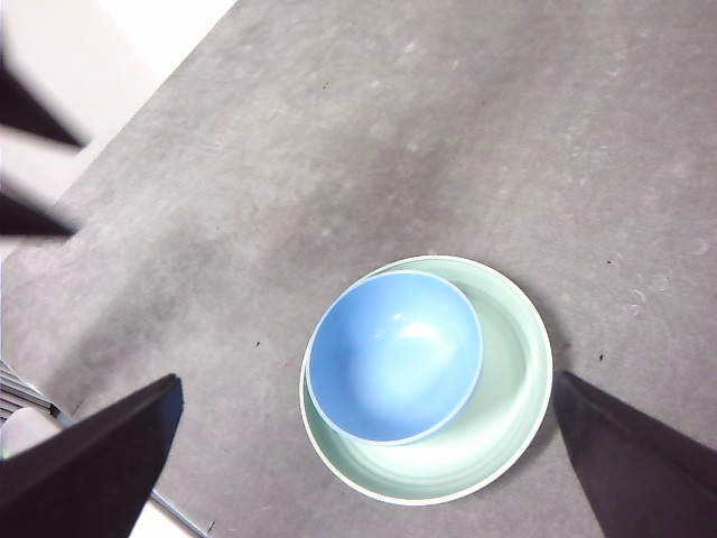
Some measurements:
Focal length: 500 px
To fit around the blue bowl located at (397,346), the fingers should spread 130 millimetres.
